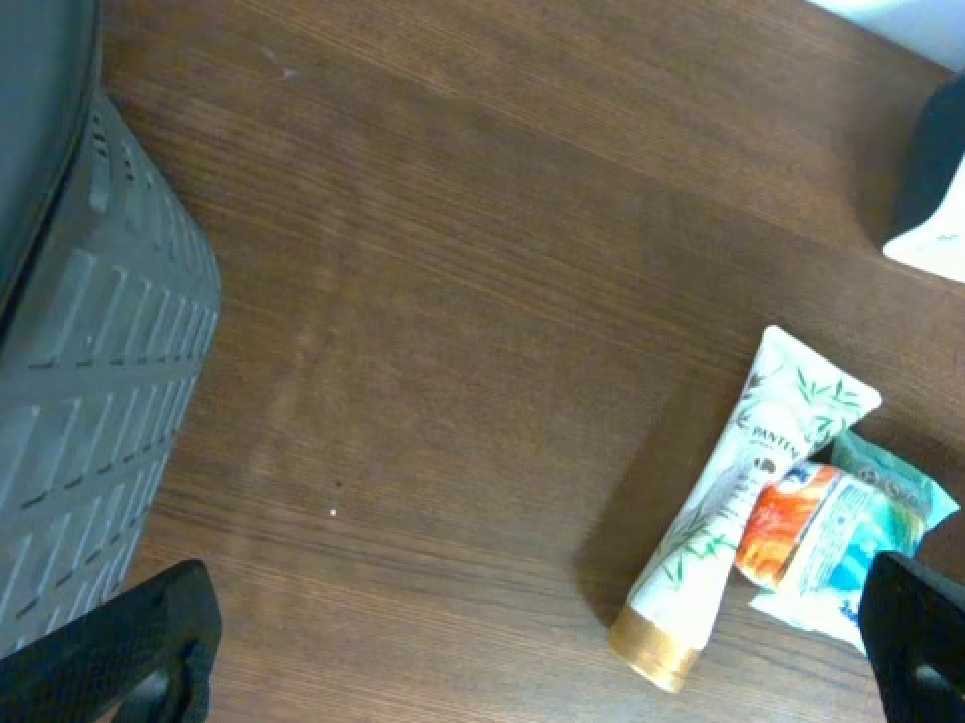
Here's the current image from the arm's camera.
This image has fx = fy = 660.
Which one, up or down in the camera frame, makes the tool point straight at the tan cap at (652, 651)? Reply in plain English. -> To face the tan cap at (652, 651) head-on, the arm should shift in its camera frame down.
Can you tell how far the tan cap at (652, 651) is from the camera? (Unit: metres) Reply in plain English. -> The distance between the lens and the tan cap at (652, 651) is 0.353 meters.
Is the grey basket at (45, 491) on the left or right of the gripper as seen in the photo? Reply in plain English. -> Relative to the gripper, the grey basket at (45, 491) is on the left.
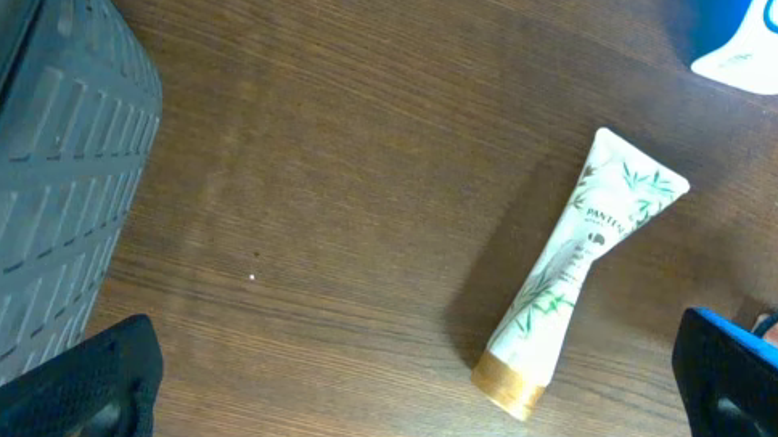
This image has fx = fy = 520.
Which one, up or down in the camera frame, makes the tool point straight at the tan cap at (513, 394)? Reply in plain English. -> To face the tan cap at (513, 394) head-on, the arm should shift in its camera frame down.
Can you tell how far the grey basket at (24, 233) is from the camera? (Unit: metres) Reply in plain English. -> The distance between the lens and the grey basket at (24, 233) is 0.163 meters.
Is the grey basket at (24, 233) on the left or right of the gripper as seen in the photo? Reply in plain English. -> Relative to the gripper, the grey basket at (24, 233) is on the left.
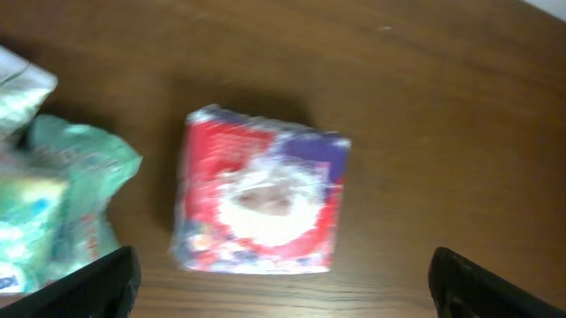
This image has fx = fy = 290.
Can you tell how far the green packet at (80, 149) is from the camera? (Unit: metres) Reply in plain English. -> The distance between the lens and the green packet at (80, 149) is 0.201 meters.
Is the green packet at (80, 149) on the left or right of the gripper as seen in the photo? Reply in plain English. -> Relative to the gripper, the green packet at (80, 149) is on the left.
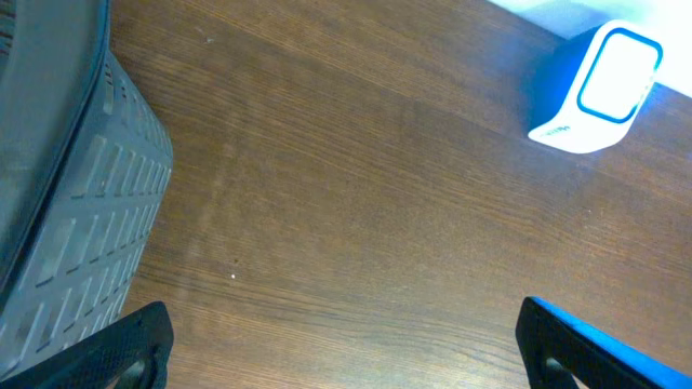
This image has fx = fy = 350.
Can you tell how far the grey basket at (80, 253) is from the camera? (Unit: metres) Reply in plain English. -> The distance between the lens and the grey basket at (80, 253) is 0.166 meters.
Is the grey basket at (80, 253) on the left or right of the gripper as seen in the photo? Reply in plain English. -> Relative to the gripper, the grey basket at (80, 253) is on the left.
